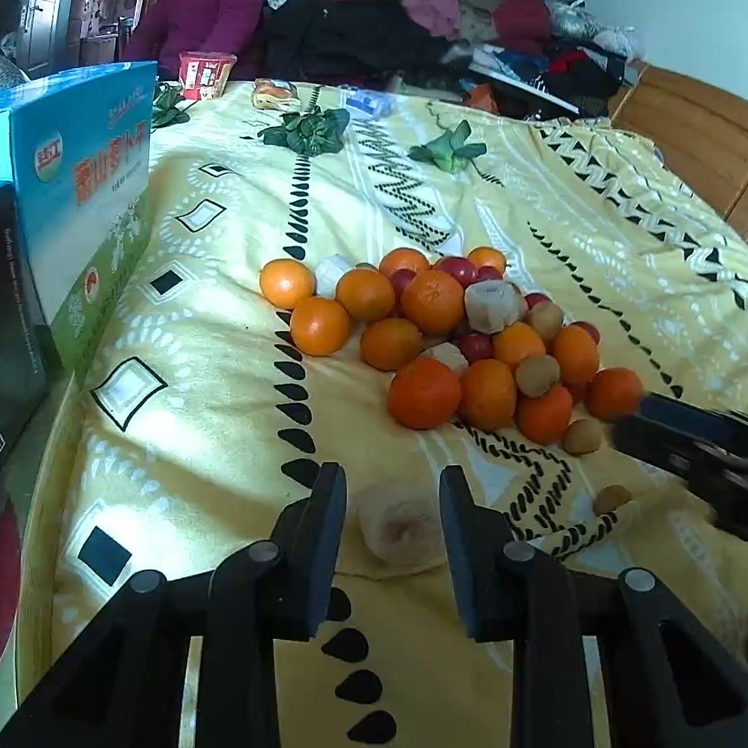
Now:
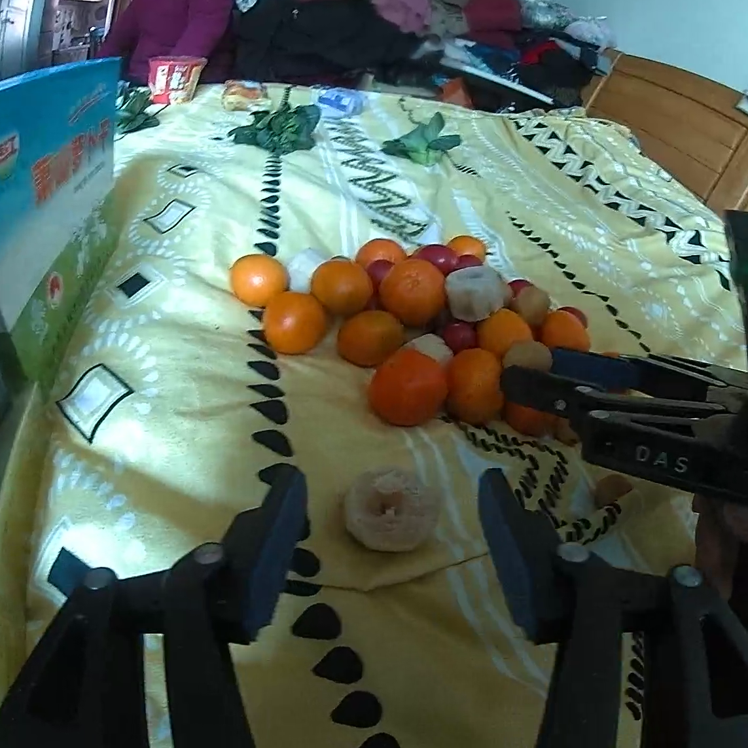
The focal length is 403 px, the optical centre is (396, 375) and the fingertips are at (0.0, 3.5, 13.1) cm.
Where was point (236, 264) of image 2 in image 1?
[266, 267]
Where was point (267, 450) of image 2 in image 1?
[292, 447]
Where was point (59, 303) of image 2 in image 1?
[95, 297]
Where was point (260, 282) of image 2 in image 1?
[288, 286]
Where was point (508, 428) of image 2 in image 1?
[518, 435]
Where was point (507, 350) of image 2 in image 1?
[520, 362]
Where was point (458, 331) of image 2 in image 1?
[474, 342]
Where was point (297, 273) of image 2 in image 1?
[324, 278]
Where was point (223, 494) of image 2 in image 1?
[249, 485]
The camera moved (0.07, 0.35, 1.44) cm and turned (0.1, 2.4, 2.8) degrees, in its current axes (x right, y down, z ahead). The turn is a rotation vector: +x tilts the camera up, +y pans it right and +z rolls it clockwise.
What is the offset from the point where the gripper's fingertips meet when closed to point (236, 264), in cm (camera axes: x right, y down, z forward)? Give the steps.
Match in image 1: (266, 267)
Lens distortion: too large to triangulate
Estimated depth: about 23.6 cm
Right of the camera: about -10.2 cm
Down from the camera: about -7.1 cm
From the fingertips = (right, down, depth) - fingertips = (-10.2, -7.1, 23.6) - (0.0, 3.5, 13.1) = (-10.2, -10.6, 10.5) cm
Would the fingertips close on that exact spot? no
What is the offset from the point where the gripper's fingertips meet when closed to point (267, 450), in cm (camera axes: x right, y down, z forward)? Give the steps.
Match in image 1: (292, 447)
Lens distortion: too large to triangulate
Estimated depth: about 15.7 cm
Right of the camera: about -5.3 cm
Down from the camera: about 3.1 cm
From the fingertips = (right, down, depth) - fingertips = (-5.3, 3.1, 15.7) - (0.0, 3.5, 13.1) = (-5.3, -0.4, 2.6) cm
Would the fingertips close on that exact spot? no
